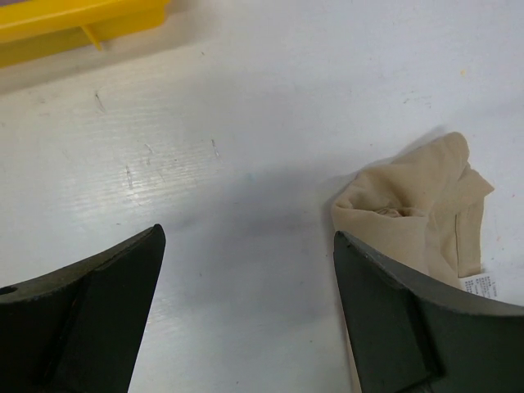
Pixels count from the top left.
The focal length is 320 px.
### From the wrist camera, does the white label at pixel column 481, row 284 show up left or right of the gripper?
Right

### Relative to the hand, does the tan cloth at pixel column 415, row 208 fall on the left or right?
Right

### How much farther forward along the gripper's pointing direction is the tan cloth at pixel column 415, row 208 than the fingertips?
7.0cm

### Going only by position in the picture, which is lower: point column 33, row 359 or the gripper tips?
Point column 33, row 359

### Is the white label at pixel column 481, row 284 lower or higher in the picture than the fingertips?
Lower

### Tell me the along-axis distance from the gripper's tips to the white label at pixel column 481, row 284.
4.1cm

